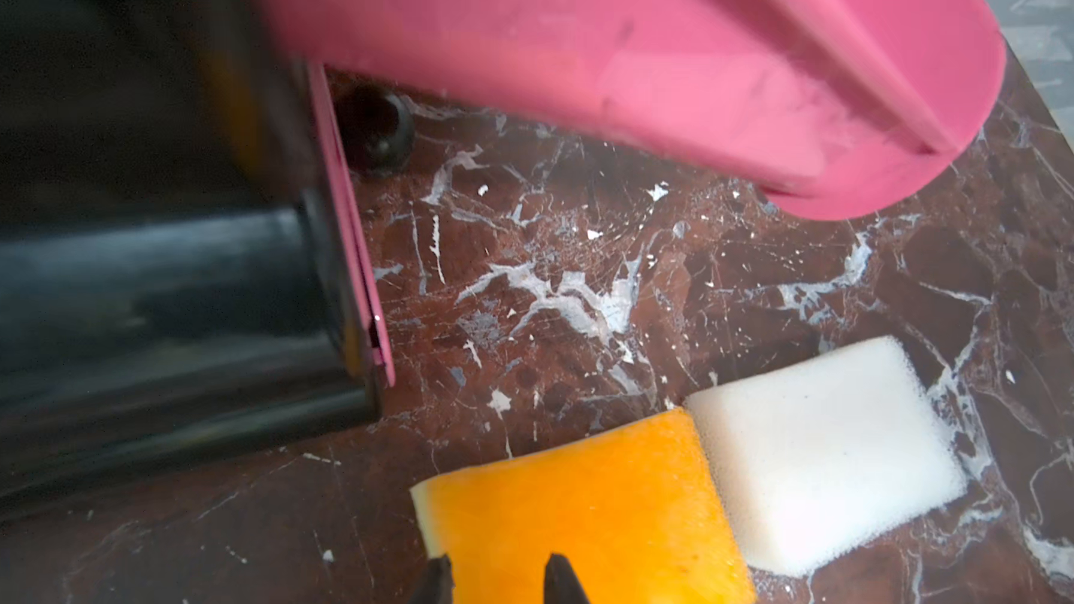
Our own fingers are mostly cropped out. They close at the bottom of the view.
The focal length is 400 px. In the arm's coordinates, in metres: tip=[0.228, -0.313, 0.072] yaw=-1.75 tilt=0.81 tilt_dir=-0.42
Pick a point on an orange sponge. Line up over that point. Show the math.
Orange sponge: at (577, 521)
Where the gripper would land: (470, 555)
Offset right in the image ≈ 0.038 m
Offset up in the image ≈ 0.009 m
Image right, in the arm's axes = (cos(yaw), sin(yaw)) = (cos(-1.75), sin(-1.75)) = (-0.178, -0.984)
Image up, in the arm's axes = (-sin(yaw), cos(yaw)) = (0.984, -0.178)
Move = offset right × image right + offset up × image up = 0.038 × (-0.178, -0.984) + 0.009 × (0.984, -0.178) = (0.002, -0.039) m
Target = tip + move = (0.228, -0.313) + (0.002, -0.039) = (0.230, -0.352) m
Distance to move = √(0.002² + (-0.039)²) = 0.039 m
Lined up to begin with (within 0.02 m)? 0.039 ≥ 0.02, so no
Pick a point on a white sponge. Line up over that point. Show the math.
White sponge: at (819, 453)
Where the gripper would land: (470, 555)
Offset right in the image ≈ 0.147 m
Offset up in the image ≈ 0.031 m
Image right, in the arm's axes = (cos(yaw), sin(yaw)) = (cos(-1.75), sin(-1.75)) = (-0.178, -0.984)
Image up, in the arm's axes = (-sin(yaw), cos(yaw)) = (0.984, -0.178)
Move = offset right × image right + offset up × image up = 0.147 × (-0.178, -0.984) + 0.031 × (0.984, -0.178) = (0.004, -0.150) m
Target = tip + move = (0.228, -0.313) + (0.004, -0.150) = (0.232, -0.463) m
Distance to move = √(0.004² + (-0.150)²) = 0.150 m
Lined up to begin with (within 0.02 m)? 0.150 ≥ 0.02, so no
